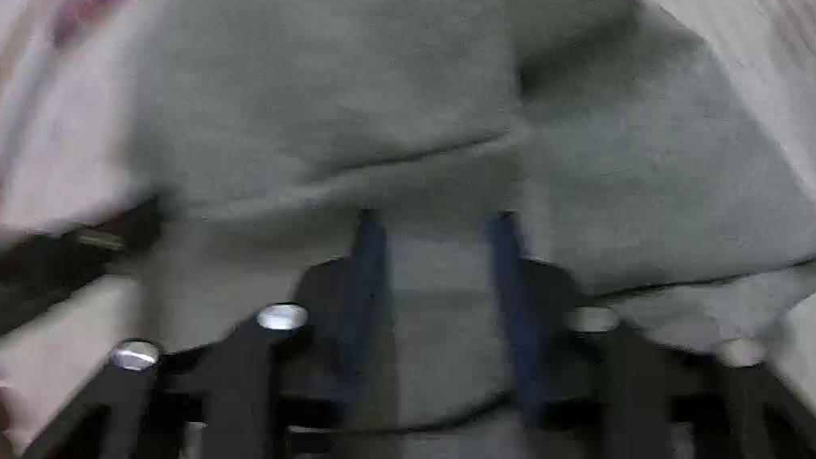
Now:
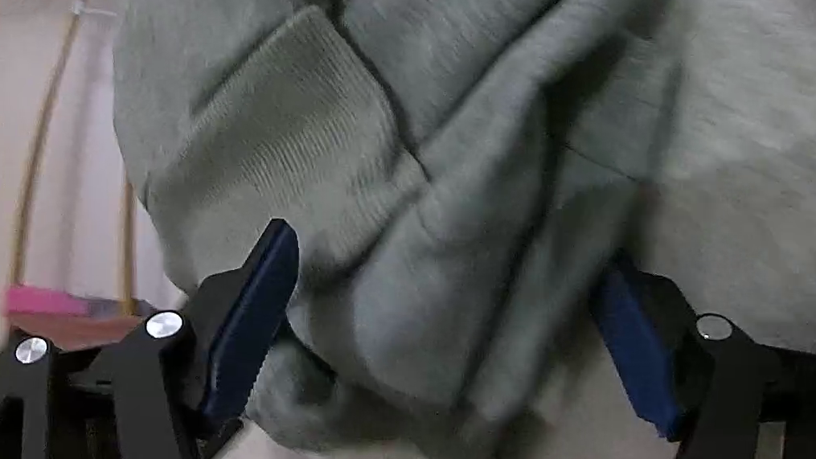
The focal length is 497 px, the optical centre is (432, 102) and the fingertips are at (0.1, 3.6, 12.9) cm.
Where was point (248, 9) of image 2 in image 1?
[463, 101]
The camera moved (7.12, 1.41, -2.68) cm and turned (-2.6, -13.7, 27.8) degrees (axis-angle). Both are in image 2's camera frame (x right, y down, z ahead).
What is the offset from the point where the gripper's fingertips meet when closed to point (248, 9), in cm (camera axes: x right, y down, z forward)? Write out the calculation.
Match in image 1: (463, 101)
Lens distortion: small
With the camera's turn undone = (463, 101) rotated by (2.6, 13.7, -27.8) degrees = (572, 34)
Disparity in x = 572 - 248 = 324 px
Pixels from centre = 572 - 432 = 140 px
Depth = (focal length · move right - pixels from centre · move ahead) / disparity = (497 · 7.12 - 140 · (-2.68)) / 324 = (3538.64 - (-375.2)) / 324 = 3913.84 / 324 = 12.1 cm
Right of the camera ≈ -4.8 cm
Down from the camera ≈ -2.4 cm
From the fingertips = (right, down, depth) - fingertips = (-4.8, -2.4, 12.1) - (0.1, 3.6, 12.9) = (-4.9, -6.0, -0.8) cm
Between the fingers? no
